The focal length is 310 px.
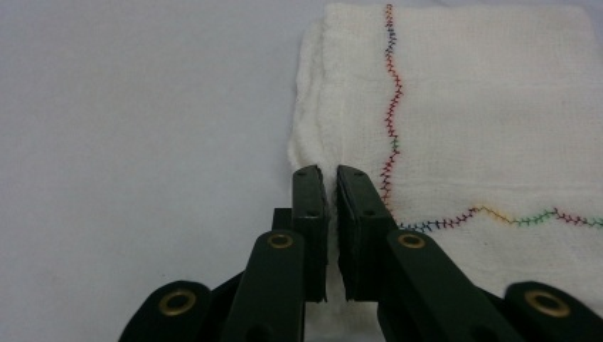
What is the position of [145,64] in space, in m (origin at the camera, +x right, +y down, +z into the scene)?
(-0.077, -0.052, 0.152)

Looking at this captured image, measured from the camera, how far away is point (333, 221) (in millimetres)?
89

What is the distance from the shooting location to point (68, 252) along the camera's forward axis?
0.113 metres

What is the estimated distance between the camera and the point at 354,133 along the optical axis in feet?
0.334

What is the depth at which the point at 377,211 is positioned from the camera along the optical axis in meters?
0.072

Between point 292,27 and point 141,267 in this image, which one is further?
point 292,27

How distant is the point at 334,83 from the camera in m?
0.115

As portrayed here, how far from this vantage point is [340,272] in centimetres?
8.6

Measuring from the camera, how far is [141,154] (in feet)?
0.429

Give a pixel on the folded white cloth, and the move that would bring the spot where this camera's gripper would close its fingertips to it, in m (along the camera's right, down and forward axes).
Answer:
(468,128), offset (0.046, -0.020, -0.011)

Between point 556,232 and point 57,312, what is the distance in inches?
6.32

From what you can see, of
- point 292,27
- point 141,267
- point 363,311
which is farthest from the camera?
point 292,27

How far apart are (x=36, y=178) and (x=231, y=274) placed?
90mm

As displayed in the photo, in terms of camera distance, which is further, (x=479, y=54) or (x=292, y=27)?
(x=292, y=27)

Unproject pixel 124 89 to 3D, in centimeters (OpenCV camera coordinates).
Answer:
(-8.3, -3.9, 14.5)

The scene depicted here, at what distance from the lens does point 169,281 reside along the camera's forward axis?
10.9 centimetres

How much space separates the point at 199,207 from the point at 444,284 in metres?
0.094

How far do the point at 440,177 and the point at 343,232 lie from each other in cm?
3.7
